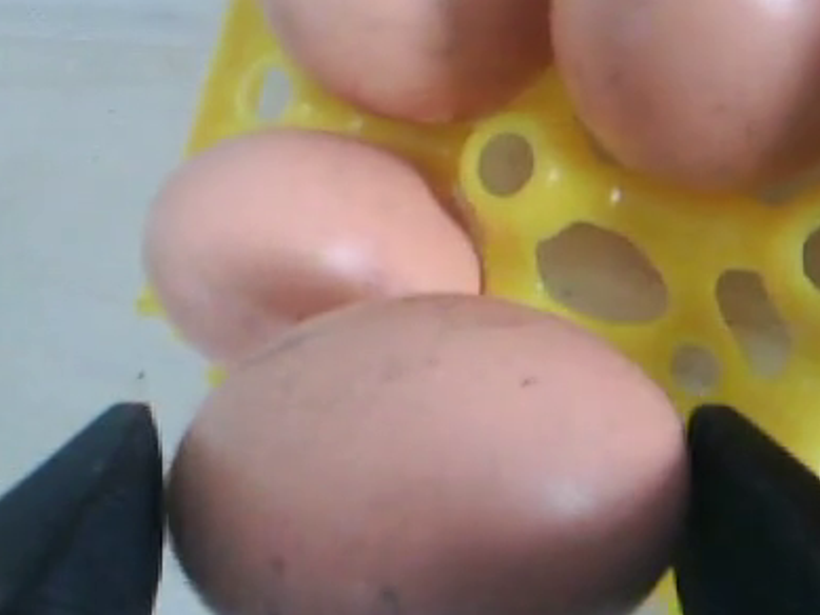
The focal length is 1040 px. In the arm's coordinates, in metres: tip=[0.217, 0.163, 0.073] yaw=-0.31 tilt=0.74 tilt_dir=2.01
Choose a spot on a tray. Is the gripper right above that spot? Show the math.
Tray: pixel (707, 268)
Spot straight below the gripper: (424, 476)
Gap right in the picture: about 0.024 m
Gap up in the picture: about 0.027 m
Picture right, in the arm's axes = (cos(yaw), sin(yaw)) = (cos(-0.31), sin(-0.31)) = (0.952, -0.305)
Picture up, in the arm's axes = (-sin(yaw), cos(yaw)) = (0.305, 0.952)
Move = gap right * picture right + gap up * picture up = 0.024 * (0.952, -0.305) + 0.027 * (0.305, 0.952) = (0.031, 0.018) m
Target = tip + move = (0.217, 0.163) + (0.031, 0.018) = (0.248, 0.181) m
Length of the move = sqrt(0.031^2 + 0.018^2) = 0.036 m
Lined up (within 0.02 m)? 0.036 >= 0.02, so no
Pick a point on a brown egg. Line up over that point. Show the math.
Brown egg: pixel (428, 458)
Spot straight below the gripper: (424, 476)
Gap right in the picture: about 0.013 m
Gap up in the picture: about 0.004 m
Picture right, in the arm's axes = (cos(yaw), sin(yaw)) = (cos(-0.31), sin(-0.31)) = (0.952, -0.305)
Picture up, in the arm's axes = (-sin(yaw), cos(yaw)) = (0.305, 0.952)
Move = gap right * picture right + gap up * picture up = 0.013 * (0.952, -0.305) + 0.004 * (0.305, 0.952) = (0.014, 0.000) m
Target = tip + move = (0.217, 0.163) + (0.014, 0.000) = (0.231, 0.163) m
Length of the move = sqrt(0.014^2 + 0.000^2) = 0.014 m
Lined up before the move (within 0.02 m)? 0.014 < 0.02, so yes
